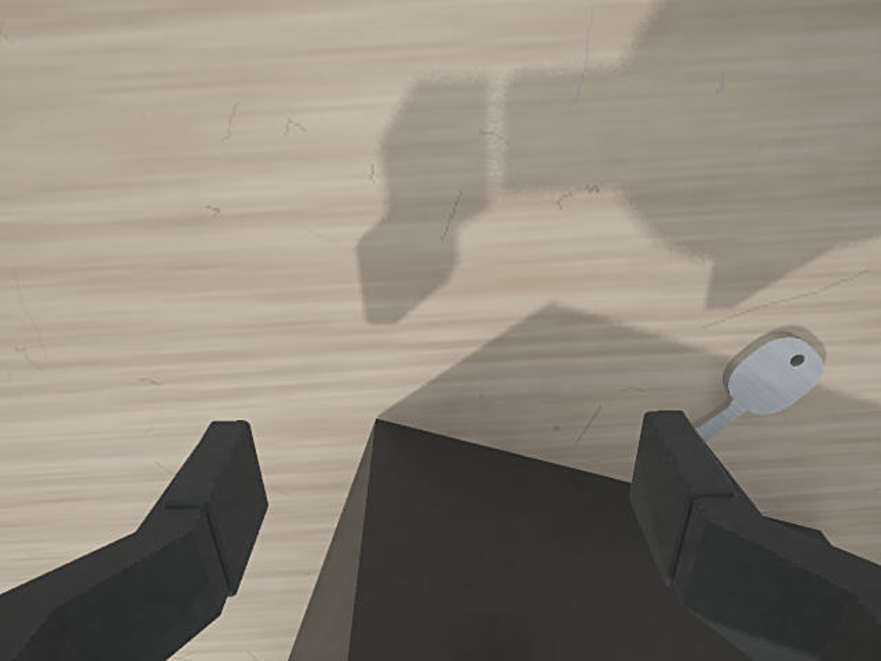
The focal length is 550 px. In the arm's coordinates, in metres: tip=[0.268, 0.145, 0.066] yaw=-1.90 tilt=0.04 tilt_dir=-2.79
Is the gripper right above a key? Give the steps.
Key: at (764, 379)
Going straight down, the gripper lands at: (441, 352)
Error right in the picture ~ 0.091 m
Error up in the picture ~ -0.011 m
Picture right, in the arm's axes = (cos(yaw), sin(yaw)) = (cos(-1.90), sin(-1.90)) = (-0.323, -0.946)
Picture up, in the arm's axes = (-sin(yaw), cos(yaw)) = (0.946, -0.323)
Move = error right * picture right + error up * picture up = 0.091 * (-0.323, -0.946) + (-0.011) * (0.946, -0.323) = (-0.040, -0.083) m
Target = tip + move = (0.268, 0.145) + (-0.040, -0.083) = (0.228, 0.062) m
Length of the move = sqrt((-0.040)**2 + (-0.083)**2) = 0.092 m
Lined up (within 0.02 m)? 0.092 >= 0.02, so no
